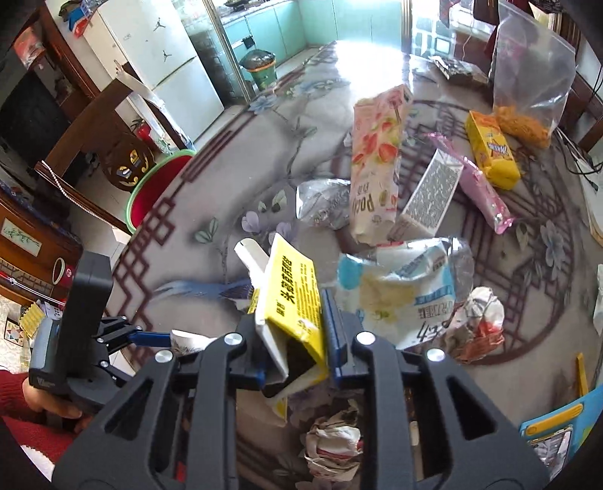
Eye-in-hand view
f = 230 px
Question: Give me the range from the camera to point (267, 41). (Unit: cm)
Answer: 169.3 cm

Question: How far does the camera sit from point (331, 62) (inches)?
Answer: 17.6 in

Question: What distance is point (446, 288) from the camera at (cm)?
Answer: 13.9 cm

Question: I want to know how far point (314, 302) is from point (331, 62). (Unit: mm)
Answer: 570 mm

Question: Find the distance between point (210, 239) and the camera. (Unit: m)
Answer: 0.289 m

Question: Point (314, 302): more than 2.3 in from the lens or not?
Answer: yes

